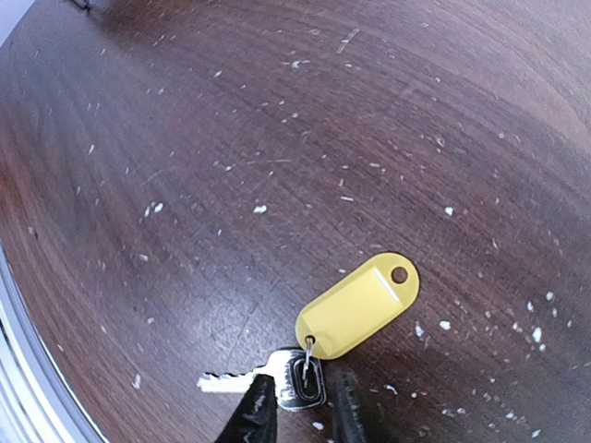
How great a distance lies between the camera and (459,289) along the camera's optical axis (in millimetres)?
101

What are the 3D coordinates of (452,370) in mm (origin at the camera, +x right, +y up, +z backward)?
(56, -55, -96)

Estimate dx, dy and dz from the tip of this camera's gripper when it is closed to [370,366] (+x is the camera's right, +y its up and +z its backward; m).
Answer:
(0.024, 0.001, -0.011)

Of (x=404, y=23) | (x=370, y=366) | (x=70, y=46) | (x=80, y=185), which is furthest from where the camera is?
(x=70, y=46)

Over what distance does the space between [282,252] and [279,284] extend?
0.040 feet

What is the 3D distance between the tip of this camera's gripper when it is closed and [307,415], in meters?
0.02

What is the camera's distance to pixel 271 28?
140 mm

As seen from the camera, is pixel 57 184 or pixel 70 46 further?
pixel 70 46

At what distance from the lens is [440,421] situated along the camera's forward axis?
0.09 meters

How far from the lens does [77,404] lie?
12.7cm

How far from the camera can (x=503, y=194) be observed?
0.339ft

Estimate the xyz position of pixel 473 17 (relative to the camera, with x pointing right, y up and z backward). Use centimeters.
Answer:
(8.7, 10.1, -11.8)

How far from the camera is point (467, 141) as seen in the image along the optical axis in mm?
110

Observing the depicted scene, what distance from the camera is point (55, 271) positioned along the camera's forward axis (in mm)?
145

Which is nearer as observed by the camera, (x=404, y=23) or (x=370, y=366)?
(x=370, y=366)

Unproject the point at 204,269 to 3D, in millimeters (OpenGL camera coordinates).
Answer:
(-39, -21, -124)

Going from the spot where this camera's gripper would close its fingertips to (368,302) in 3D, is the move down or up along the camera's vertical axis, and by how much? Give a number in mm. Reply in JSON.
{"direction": "up", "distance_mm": 25}

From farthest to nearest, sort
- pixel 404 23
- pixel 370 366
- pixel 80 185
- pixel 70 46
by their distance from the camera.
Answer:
1. pixel 70 46
2. pixel 80 185
3. pixel 404 23
4. pixel 370 366

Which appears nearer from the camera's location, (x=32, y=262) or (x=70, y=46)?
(x=32, y=262)

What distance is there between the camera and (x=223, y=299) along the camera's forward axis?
119 mm

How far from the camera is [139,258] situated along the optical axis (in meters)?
0.13

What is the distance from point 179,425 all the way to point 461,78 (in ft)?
0.65

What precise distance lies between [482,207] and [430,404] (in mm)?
76

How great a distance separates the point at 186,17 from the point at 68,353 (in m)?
0.21

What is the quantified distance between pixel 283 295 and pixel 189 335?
4.5 centimetres

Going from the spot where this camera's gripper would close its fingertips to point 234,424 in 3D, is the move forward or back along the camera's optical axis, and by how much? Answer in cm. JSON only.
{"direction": "back", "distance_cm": 2.9}

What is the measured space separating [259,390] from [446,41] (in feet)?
0.52
